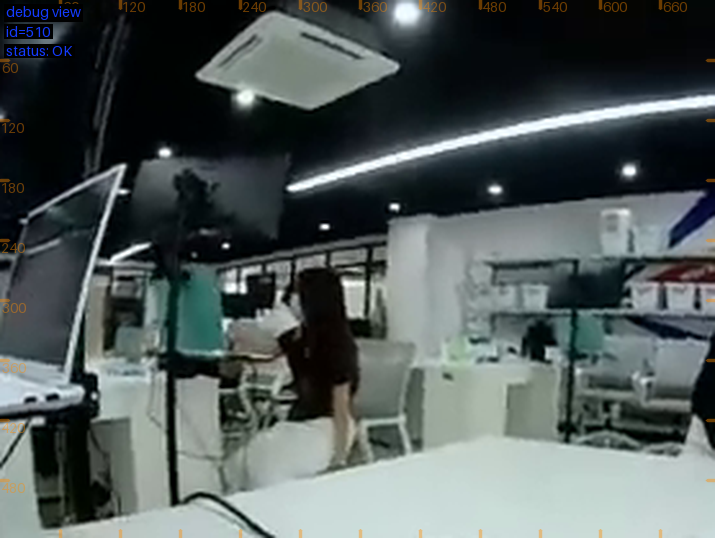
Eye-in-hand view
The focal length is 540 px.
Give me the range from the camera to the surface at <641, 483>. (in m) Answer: 0.58
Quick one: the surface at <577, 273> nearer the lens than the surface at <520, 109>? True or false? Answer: True.
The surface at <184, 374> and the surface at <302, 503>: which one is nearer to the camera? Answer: surface at <302, 503>
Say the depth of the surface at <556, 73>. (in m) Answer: 3.55
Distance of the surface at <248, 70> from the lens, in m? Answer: 3.17
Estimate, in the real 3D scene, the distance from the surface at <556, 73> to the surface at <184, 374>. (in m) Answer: 3.15
